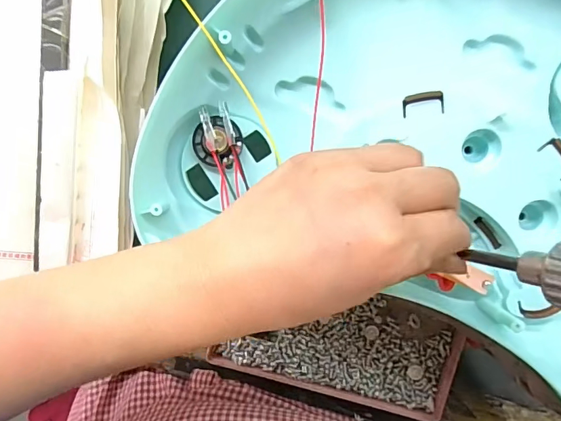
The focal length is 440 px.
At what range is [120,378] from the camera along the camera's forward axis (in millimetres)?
326

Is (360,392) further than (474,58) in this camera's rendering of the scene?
Yes

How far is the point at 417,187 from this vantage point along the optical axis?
173 millimetres

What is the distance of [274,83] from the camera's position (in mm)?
249

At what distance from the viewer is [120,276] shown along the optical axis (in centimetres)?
17.5

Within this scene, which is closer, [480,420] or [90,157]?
[90,157]

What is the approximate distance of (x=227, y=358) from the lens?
0.969ft

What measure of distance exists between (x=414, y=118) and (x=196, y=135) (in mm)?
120

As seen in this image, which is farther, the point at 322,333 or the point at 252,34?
the point at 322,333

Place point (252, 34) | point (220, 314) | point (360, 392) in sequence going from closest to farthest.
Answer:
point (220, 314) < point (252, 34) < point (360, 392)

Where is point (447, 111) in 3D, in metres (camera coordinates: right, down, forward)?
(0.090, -0.053, 0.250)

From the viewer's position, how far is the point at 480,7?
0.813 ft

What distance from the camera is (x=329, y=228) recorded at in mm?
161

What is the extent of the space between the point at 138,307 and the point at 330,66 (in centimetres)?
16.5

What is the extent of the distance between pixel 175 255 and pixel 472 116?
0.18 meters

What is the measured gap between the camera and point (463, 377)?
31.0 centimetres

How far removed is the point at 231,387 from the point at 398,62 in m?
0.22

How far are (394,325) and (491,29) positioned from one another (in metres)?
0.19

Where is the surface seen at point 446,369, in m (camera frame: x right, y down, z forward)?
(0.110, 0.106, 0.302)

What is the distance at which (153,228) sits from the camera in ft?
0.75

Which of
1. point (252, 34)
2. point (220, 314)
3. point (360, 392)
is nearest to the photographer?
point (220, 314)

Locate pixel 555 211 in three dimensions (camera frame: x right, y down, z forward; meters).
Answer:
(0.151, 0.001, 0.259)
